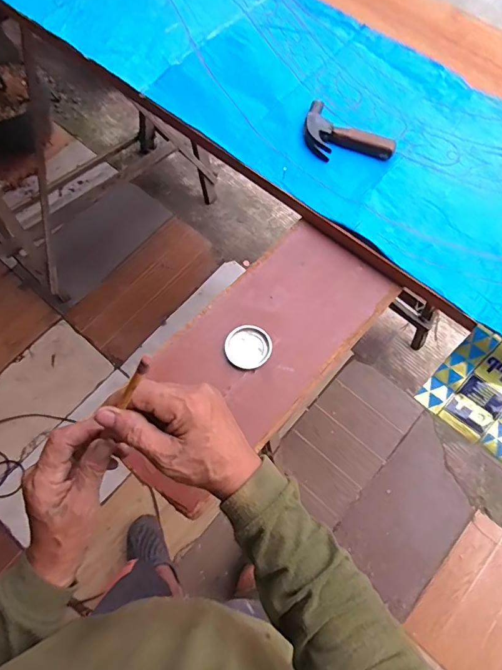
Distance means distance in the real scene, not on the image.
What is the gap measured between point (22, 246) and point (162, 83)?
3.193 feet

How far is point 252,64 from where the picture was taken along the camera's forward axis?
760mm

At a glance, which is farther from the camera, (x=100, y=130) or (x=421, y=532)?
(x=100, y=130)

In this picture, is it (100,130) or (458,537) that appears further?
(100,130)

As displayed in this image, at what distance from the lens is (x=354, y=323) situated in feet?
2.02

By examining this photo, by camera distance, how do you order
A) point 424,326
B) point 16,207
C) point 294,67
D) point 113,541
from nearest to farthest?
point 294,67
point 113,541
point 424,326
point 16,207

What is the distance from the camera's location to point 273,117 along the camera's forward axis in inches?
28.71

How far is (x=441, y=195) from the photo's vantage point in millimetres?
678

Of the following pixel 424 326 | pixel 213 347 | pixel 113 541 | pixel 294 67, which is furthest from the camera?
pixel 424 326

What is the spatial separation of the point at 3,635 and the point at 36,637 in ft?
0.10

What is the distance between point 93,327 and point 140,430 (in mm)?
1293

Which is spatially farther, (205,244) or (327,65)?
(205,244)

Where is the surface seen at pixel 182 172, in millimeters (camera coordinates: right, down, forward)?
(-292, -683, 1787)

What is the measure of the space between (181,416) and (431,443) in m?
1.32

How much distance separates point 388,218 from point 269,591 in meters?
0.54

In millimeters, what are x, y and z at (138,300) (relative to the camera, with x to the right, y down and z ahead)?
(-425, -128, 1581)

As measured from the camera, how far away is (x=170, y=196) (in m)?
1.72

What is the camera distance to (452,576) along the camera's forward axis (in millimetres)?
1277

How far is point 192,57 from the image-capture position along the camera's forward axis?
782mm

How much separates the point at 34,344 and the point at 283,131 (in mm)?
1195

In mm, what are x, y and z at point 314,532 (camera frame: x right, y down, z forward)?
(54, 170, 354)

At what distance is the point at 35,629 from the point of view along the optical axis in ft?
1.16

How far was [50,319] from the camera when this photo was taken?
1523 millimetres
